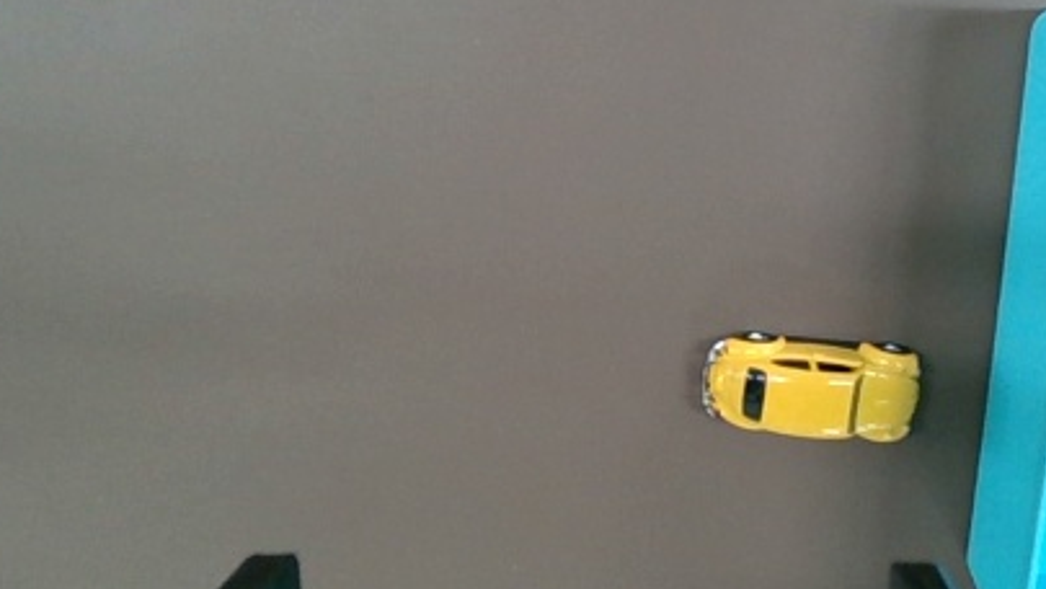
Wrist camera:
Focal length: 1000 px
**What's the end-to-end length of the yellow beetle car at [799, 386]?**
About 10.6 cm.

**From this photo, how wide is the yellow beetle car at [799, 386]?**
About 4.7 cm.

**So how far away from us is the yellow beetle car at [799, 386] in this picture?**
About 48.0 cm.

